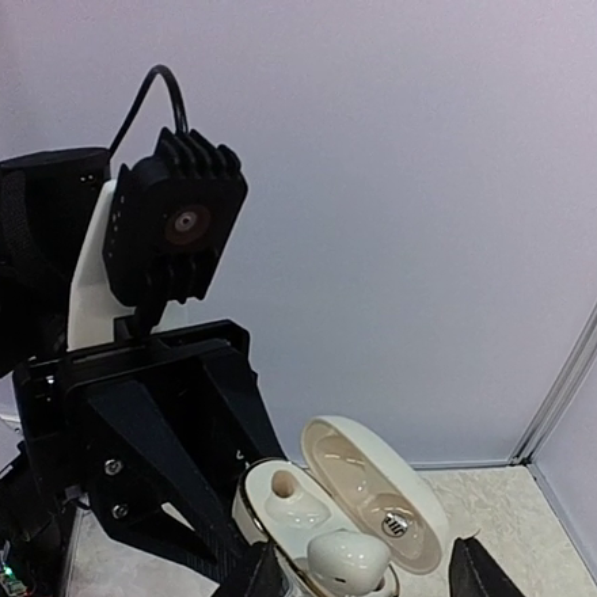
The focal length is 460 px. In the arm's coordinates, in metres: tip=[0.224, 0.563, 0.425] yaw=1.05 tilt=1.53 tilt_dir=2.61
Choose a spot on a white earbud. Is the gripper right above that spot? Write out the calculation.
White earbud: at (349, 562)
Spot straight below the gripper: (364, 563)
Gap right in the image ≈ -0.003 m
Gap up in the image ≈ -0.001 m
Image right, in the arm's axes = (cos(yaw), sin(yaw)) = (cos(1.05), sin(1.05)) = (0.498, 0.867)
Image up, in the arm's axes = (-sin(yaw), cos(yaw)) = (-0.867, 0.498)
Move = gap right × image right + gap up × image up = -0.003 × (0.498, 0.867) + (-0.001) × (-0.867, 0.498) = (-0.001, -0.003) m
Goal = tip + move = (0.224, 0.563) + (-0.001, -0.003) = (0.223, 0.560) m
Length of the move = √((-0.001)² + (-0.003)²) = 0.003 m
Lined up (within 0.02 m)? 0.003 < 0.02, so yes
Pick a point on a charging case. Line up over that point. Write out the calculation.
Charging case: at (358, 487)
Spot straight below the gripper: (364, 563)
Gap right in the image ≈ 0.000 m
Gap up in the image ≈ 0.026 m
Image right, in the arm's axes = (cos(yaw), sin(yaw)) = (cos(1.05), sin(1.05)) = (0.498, 0.867)
Image up, in the arm's axes = (-sin(yaw), cos(yaw)) = (-0.867, 0.498)
Move = gap right × image right + gap up × image up = 0.000 × (0.498, 0.867) + 0.026 × (-0.867, 0.498) = (-0.023, 0.013) m
Goal = tip + move = (0.224, 0.563) + (-0.023, 0.013) = (0.201, 0.576) m
Length of the move = √((-0.023)² + 0.013²) = 0.026 m
Lined up before the move (within 0.02 m)? 0.026 ≥ 0.02, so no
